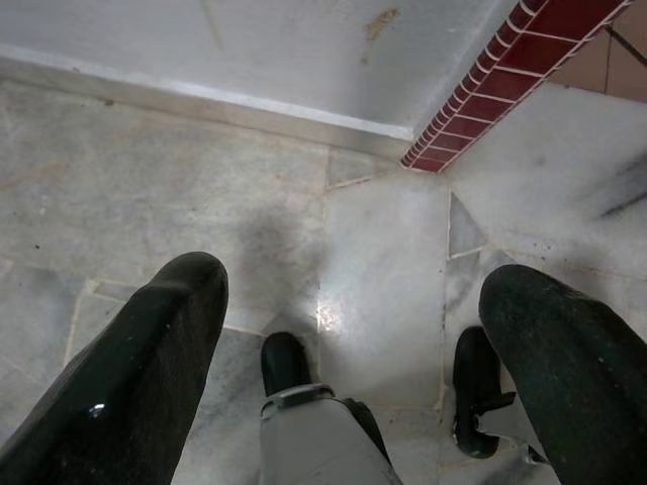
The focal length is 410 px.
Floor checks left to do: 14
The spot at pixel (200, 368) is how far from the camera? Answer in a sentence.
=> It's roughly 8.5 centimeters from the lens.
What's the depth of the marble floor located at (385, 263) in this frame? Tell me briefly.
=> 67.3 centimeters, roughly.
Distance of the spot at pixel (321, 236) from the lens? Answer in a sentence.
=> I'd estimate 67.3 centimeters.
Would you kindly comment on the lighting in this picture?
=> The lighting is rather dim, with soft shadows and a small bright reflection on the floor.
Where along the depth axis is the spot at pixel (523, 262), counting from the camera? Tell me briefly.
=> 68.6 centimeters or so.
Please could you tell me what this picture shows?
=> It shows a downward view of a pale stone floor beside a white wall with dark red tile edging, with dark gripper parts in the foreground.
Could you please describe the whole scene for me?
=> The view looks down at a pale, marble-like floor made of irregular slabs, with a white wall along the top that has a brownish mark on it. A column of dark red tiles edges the wall at the upper right. Dark, rounded gripper parts and some grey and black pieces reach in from the bottom.
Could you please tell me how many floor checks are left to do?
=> There are 14 floor checks left to do.
